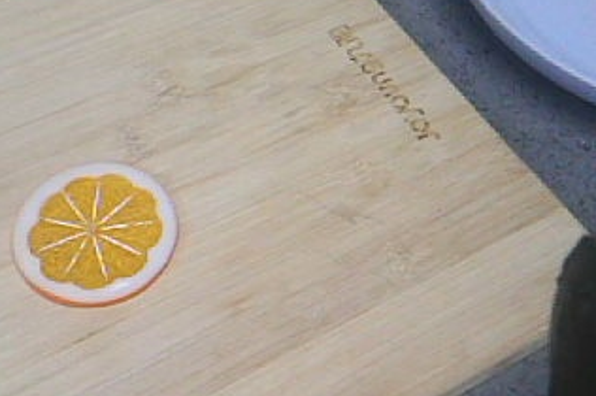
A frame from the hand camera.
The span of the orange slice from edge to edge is 6 centimeters.
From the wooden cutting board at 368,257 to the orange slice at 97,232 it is 10 centimeters.
